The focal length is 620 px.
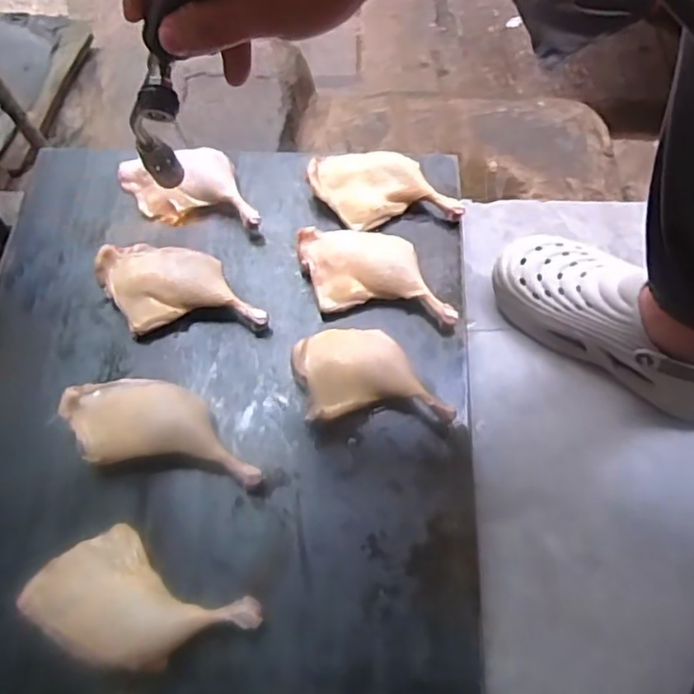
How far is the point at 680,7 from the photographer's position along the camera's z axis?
223mm

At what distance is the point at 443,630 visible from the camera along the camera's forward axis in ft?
1.616

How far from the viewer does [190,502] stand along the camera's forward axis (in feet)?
1.797

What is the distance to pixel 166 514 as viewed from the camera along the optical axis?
541mm

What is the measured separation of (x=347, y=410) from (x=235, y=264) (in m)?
0.212

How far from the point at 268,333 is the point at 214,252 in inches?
4.67

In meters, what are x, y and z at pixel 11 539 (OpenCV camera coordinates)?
(-0.290, 0.166, 0.536)

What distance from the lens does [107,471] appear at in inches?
21.93

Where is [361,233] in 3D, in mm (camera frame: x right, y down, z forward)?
(15, -118, 648)

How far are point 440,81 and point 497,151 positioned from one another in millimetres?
731

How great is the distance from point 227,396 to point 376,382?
142 mm

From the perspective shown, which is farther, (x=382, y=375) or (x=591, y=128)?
(x=591, y=128)

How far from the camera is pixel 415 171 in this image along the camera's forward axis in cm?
67.3

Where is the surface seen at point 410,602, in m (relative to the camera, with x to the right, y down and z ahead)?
(0.051, 0.209, 0.507)

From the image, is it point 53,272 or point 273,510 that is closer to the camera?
point 273,510

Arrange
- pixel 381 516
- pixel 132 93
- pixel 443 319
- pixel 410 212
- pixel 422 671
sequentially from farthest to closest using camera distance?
pixel 132 93, pixel 410 212, pixel 443 319, pixel 381 516, pixel 422 671

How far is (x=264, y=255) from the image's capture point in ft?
2.215

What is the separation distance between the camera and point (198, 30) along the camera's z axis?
299mm

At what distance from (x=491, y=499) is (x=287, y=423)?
8.35 inches

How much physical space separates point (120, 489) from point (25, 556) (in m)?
0.093

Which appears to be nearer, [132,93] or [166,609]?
[166,609]

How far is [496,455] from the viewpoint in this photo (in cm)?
62.5

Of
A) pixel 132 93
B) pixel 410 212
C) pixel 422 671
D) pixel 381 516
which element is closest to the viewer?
pixel 422 671
